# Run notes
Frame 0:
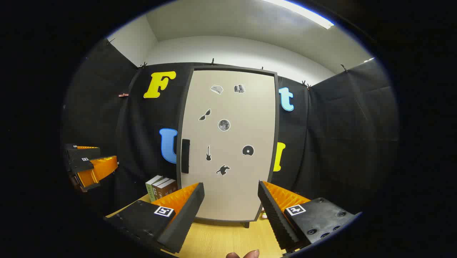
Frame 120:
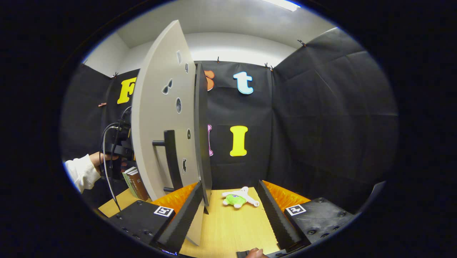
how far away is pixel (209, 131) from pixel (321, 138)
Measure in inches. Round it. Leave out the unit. 14
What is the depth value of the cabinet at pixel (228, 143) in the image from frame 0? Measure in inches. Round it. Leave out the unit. 16
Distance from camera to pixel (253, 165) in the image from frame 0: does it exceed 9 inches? yes
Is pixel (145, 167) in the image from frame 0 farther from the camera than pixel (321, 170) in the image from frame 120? yes
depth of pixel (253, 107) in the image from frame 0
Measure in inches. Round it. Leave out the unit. 17
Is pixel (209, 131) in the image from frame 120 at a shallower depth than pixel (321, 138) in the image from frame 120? no
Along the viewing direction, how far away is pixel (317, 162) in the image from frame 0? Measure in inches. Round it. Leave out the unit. 33
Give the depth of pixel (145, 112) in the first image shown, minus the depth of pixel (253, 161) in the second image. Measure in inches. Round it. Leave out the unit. 12
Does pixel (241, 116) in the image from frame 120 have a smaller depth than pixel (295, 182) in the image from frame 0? yes
